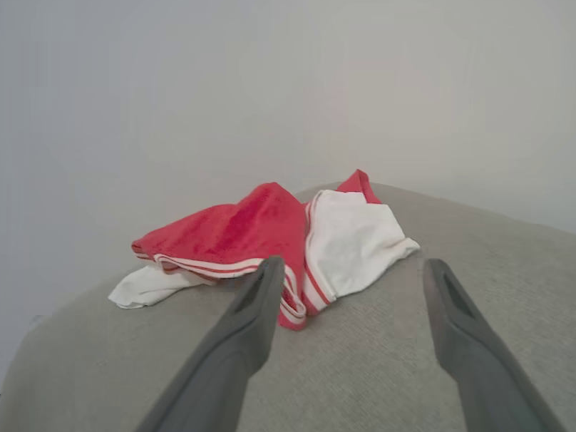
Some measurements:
What distance separates the spot at <388, 223> from the camera, in cm? Digits only.
Answer: 34.9
What's nearer the camera in this picture, the spot at <319, 244> or the spot at <490, 374>?
Answer: spot at <490, 374>
How far from the camera would you say the spot at <522, 145> is, in cm? Digits only.
Answer: 44.2
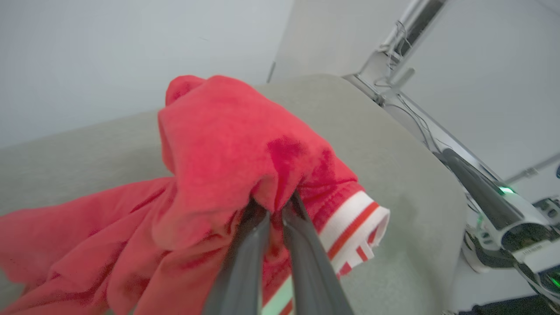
What distance separates the spot at <365, 293> from the camera, in cm? Digits only.
Answer: 25.5
How far from the camera would you say the spot at <149, 137> is, in cm? Digits only.
Answer: 29.6
